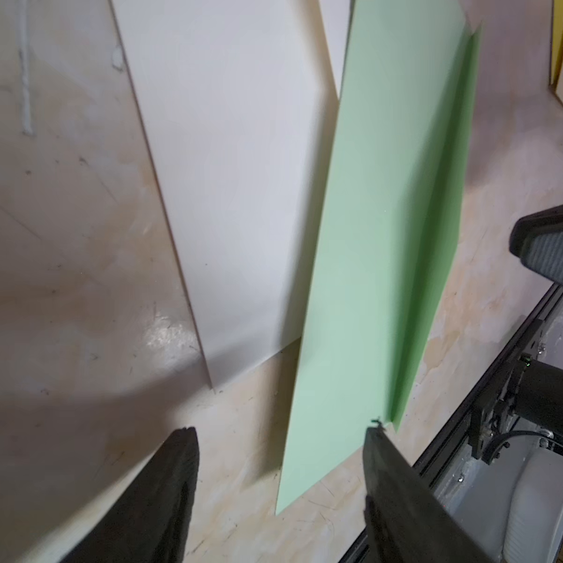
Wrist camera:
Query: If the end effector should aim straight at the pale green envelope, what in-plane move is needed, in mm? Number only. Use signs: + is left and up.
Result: (-52, +32)
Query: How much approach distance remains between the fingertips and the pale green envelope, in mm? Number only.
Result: 71
